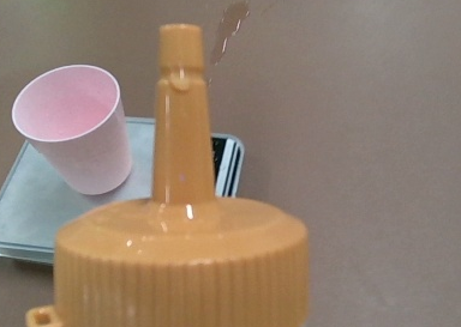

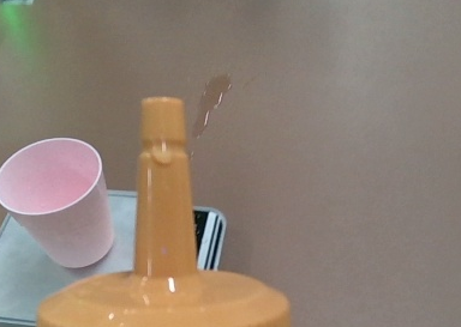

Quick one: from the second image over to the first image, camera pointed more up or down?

down

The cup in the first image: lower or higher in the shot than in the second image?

higher

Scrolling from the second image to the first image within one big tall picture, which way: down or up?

down

